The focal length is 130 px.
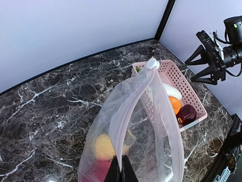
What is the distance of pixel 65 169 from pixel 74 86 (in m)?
0.30

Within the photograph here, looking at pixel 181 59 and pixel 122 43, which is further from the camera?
pixel 181 59

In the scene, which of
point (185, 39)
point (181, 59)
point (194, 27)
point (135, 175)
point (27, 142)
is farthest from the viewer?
point (181, 59)

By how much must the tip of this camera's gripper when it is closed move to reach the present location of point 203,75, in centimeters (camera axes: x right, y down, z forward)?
(21.6, -9.5, 18.8)

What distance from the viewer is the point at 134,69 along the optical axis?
1.537 feet

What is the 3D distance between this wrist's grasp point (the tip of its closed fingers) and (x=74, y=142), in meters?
0.32

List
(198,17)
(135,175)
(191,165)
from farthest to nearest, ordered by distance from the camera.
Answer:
(198,17)
(191,165)
(135,175)

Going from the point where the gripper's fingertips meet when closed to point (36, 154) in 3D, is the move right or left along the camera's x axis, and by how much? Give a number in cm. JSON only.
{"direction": "left", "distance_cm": 25.5}

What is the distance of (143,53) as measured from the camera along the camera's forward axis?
0.67m

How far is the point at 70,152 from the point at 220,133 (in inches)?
24.76

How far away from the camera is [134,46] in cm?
69.5

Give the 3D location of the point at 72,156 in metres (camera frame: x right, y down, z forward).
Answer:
(-0.134, 0.195, 0.338)

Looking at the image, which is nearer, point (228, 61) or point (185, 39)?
point (228, 61)

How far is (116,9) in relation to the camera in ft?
1.65

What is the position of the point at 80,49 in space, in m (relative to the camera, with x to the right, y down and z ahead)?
(-0.174, -0.195, 0.565)

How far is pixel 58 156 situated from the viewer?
0.33 meters

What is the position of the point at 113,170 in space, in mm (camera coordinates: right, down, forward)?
(-3, 48, 69)

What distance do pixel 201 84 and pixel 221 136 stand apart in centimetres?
30.3

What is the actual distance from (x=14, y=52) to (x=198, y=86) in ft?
2.81

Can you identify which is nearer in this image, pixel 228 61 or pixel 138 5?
pixel 228 61

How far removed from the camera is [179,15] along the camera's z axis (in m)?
0.63

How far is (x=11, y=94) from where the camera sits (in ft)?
1.34

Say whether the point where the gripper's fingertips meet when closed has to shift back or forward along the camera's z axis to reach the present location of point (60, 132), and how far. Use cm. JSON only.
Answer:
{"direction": "forward", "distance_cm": 28.1}

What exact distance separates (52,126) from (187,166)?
1.597 feet

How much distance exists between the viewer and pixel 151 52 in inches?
27.17

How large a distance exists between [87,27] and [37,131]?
1.463 ft

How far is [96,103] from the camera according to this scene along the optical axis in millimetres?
455
